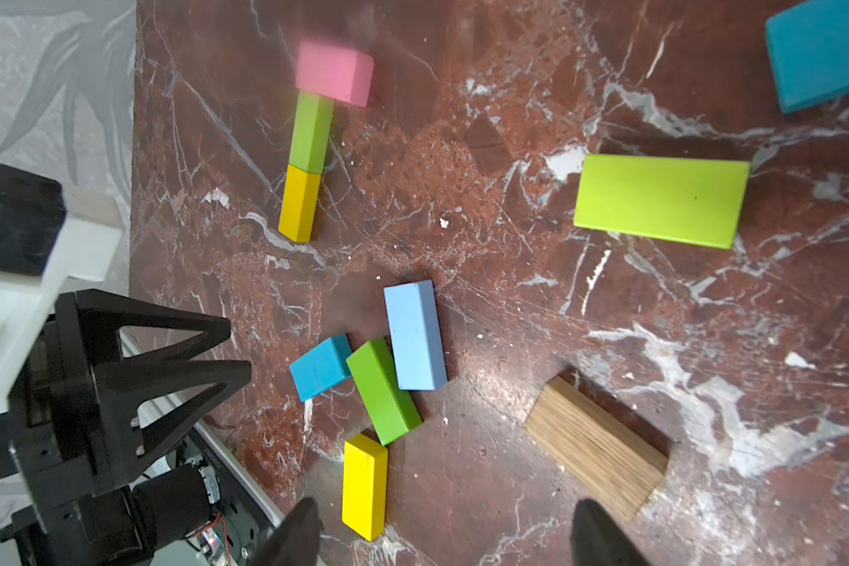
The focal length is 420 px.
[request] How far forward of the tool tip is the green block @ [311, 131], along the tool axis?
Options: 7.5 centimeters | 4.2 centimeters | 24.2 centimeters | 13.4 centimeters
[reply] 24.2 centimeters
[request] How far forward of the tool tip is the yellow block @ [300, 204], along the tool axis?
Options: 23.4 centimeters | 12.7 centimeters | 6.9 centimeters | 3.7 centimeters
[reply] 23.4 centimeters
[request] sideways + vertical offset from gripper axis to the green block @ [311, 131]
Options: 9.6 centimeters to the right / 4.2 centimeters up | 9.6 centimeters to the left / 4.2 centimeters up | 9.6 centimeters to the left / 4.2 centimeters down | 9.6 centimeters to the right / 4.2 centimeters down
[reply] 9.6 centimeters to the left / 4.2 centimeters up
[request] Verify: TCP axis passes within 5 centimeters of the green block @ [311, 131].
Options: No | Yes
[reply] No
